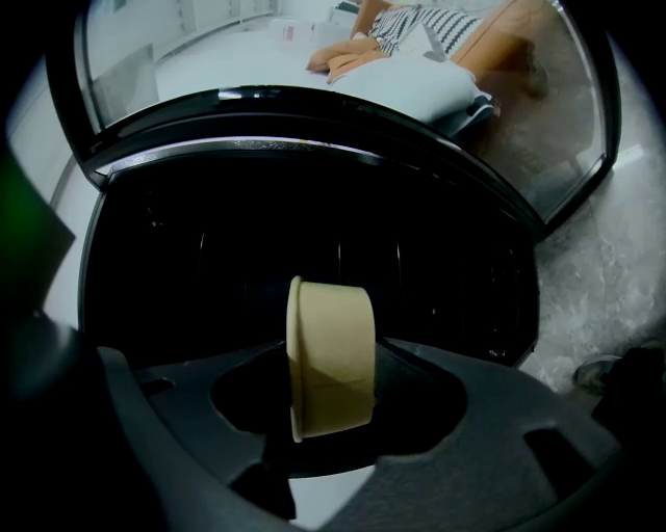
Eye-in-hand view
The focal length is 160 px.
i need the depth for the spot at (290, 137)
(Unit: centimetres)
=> 10.5cm.
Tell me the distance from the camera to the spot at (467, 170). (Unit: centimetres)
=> 13.1cm.
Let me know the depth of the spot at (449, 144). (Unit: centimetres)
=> 11.8cm.
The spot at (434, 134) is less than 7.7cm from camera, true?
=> No.
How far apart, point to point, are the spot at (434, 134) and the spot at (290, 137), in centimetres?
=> 13.9cm.
